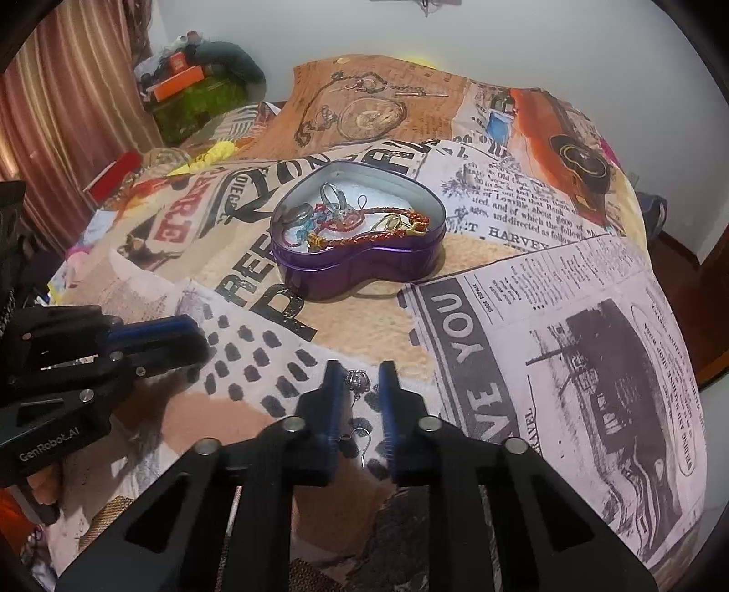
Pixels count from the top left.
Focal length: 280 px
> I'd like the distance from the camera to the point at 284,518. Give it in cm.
4.6 centimeters
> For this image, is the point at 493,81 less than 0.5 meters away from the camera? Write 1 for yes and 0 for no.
0
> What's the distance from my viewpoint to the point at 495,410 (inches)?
4.2 inches
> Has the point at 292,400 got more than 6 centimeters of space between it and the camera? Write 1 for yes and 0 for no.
1
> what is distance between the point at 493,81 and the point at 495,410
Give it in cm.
138.6 centimeters
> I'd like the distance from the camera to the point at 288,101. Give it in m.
0.523 meters
